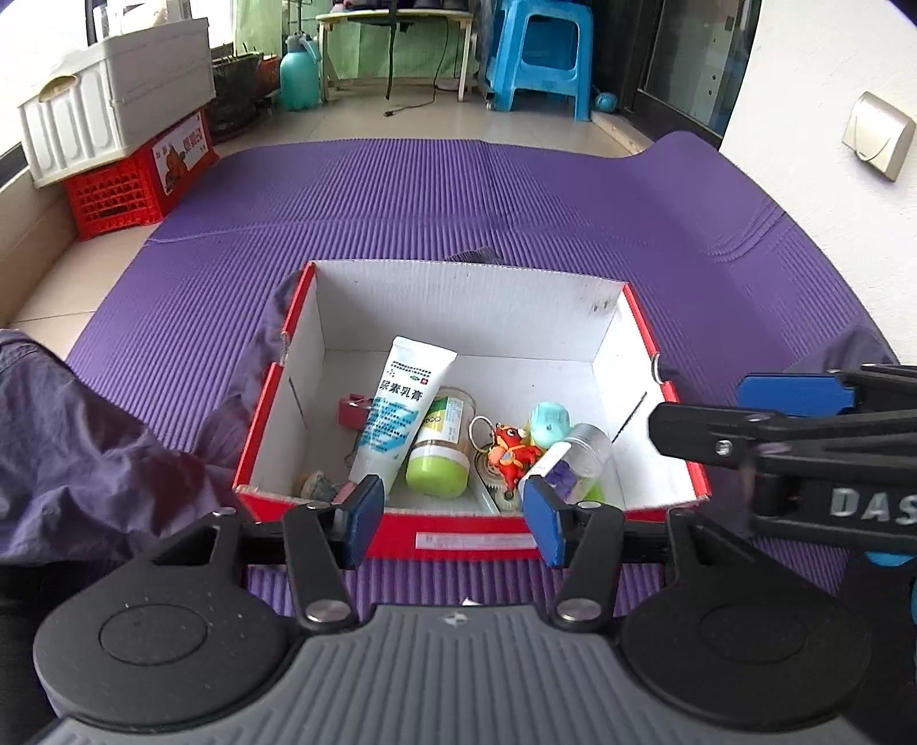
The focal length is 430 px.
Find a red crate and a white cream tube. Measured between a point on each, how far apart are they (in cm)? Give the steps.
Red crate: pixel (144, 178), depth ≈ 57.3 cm
White cream tube: pixel (404, 413), depth ≈ 31.9 cm
Gap across the image ≈ 66.7 cm
Depth gap = 57.3 - 31.9 = 25.4 cm
Straight-line distance = sqrt(gap across the image^2 + depth gap^2) = sqrt(66.7^2 + 25.4^2) = 71.4 cm
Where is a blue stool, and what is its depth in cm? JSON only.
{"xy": [539, 63], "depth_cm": 114.1}
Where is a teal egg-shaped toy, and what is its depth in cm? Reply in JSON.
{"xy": [549, 422], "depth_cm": 32.1}
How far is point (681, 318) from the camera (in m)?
0.52
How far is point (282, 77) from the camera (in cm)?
105.7
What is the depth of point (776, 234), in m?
0.55
